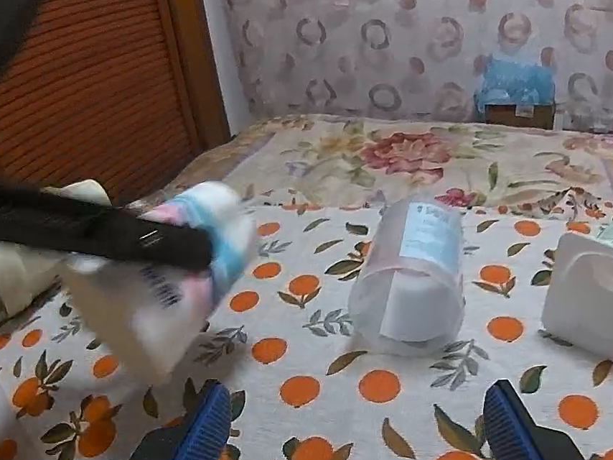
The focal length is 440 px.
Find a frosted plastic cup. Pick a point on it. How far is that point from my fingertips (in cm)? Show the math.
Where the fingertips would meet: at (360, 398), depth ≈ 12.9 cm
Frosted plastic cup: at (405, 305), depth ≈ 22.3 cm
Ahead = object depth - fingertip depth = 22.3 - 12.9 = 9.4 cm
Right of the fingertips ≈ 2.3 cm
Down from the fingertips ≈ -2.2 cm
Total distance = √(ahead² + right² + down²) = √(9.4² + 2.3² + (-2.2)²) = 9.9 cm
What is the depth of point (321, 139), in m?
1.31
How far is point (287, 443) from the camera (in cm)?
19.7
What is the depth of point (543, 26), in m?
1.62
